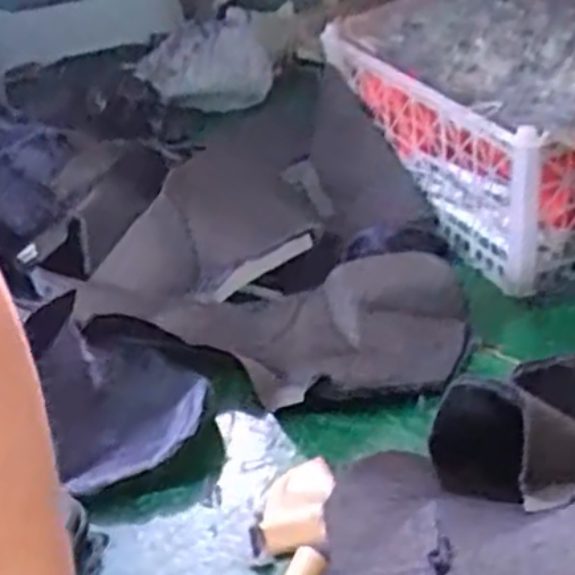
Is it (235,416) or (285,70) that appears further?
(285,70)

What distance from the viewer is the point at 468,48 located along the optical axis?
1075mm

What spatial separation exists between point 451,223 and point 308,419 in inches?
13.39

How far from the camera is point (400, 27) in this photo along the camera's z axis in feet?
3.785

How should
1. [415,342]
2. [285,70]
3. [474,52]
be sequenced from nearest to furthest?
[415,342] < [474,52] < [285,70]

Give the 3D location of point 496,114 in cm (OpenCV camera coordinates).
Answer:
(21.7, -18.0, 89.9)

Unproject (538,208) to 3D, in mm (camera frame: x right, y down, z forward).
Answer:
(252, -79, 859)

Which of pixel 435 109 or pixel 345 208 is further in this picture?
pixel 345 208

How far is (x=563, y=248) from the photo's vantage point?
886 mm

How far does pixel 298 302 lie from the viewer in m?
0.878

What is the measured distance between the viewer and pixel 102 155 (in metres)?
0.988

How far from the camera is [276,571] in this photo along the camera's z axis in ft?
2.014

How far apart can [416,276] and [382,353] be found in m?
0.092

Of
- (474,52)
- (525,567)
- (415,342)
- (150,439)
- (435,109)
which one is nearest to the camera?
(525,567)

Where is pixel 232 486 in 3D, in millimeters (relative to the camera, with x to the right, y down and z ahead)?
(-45, 162, 699)

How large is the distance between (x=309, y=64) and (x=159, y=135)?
38.0cm

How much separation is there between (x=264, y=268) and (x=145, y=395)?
7.34 inches

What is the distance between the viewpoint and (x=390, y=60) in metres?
1.072

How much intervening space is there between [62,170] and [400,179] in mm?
395

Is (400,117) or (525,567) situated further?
(400,117)

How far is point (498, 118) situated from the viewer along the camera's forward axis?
0.893m

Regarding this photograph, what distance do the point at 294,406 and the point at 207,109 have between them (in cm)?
81.8

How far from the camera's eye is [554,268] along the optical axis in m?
0.891
